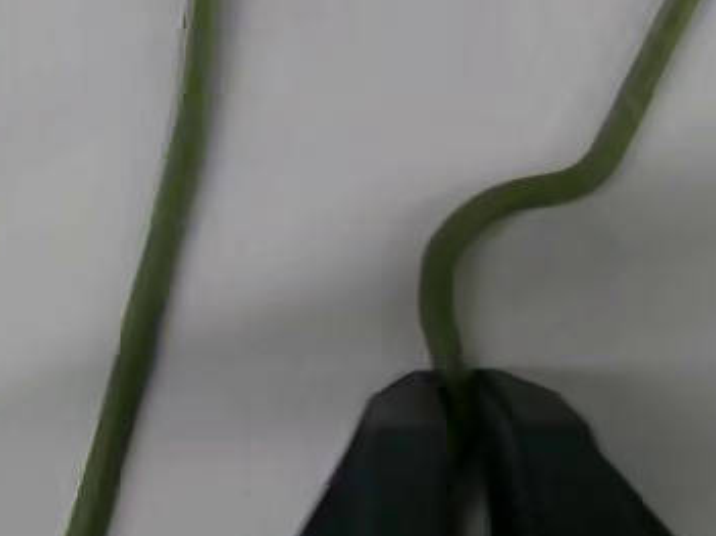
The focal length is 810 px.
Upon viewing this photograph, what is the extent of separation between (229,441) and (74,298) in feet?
0.090

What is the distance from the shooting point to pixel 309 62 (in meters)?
0.107

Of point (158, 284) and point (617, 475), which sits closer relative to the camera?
point (617, 475)

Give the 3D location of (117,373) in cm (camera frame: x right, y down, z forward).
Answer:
(-3.0, 1.3, 10.1)

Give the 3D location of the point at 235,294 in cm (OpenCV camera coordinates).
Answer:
(-1.5, 0.4, 10.3)

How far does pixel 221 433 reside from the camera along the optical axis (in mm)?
99

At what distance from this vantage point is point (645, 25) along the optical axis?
0.102 m

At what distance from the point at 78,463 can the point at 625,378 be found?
6.8cm

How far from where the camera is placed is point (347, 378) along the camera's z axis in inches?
3.91

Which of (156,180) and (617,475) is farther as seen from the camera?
(156,180)

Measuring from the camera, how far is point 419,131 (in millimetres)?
103

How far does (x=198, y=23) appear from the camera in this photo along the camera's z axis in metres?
0.109

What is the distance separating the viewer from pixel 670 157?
10.0 cm

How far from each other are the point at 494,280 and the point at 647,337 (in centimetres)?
1.9

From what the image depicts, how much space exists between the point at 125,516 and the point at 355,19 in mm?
70

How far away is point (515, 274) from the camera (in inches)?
3.90

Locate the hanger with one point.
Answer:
[160, 302]
